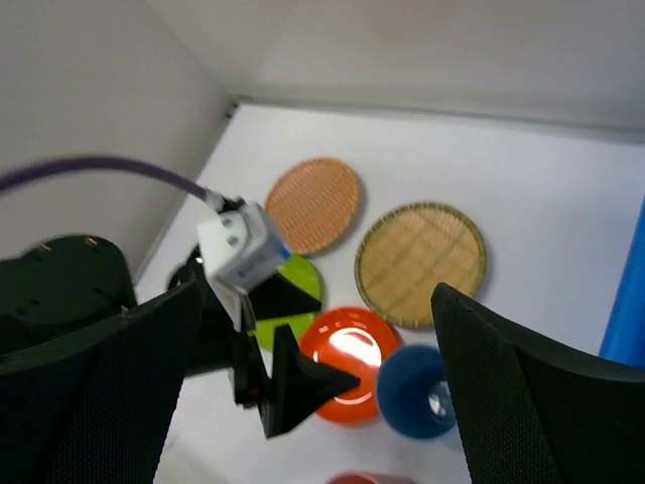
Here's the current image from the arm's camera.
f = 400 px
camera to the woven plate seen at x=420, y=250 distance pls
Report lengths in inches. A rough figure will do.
It's 21 in away.
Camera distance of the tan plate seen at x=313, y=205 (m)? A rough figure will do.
About 0.66 m.
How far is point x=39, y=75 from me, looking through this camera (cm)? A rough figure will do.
It's about 63 cm away.
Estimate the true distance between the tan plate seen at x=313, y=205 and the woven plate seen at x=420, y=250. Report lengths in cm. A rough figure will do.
I get 20 cm.
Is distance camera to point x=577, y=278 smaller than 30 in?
Yes
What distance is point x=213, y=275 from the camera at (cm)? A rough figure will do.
Somewhere near 23 cm.
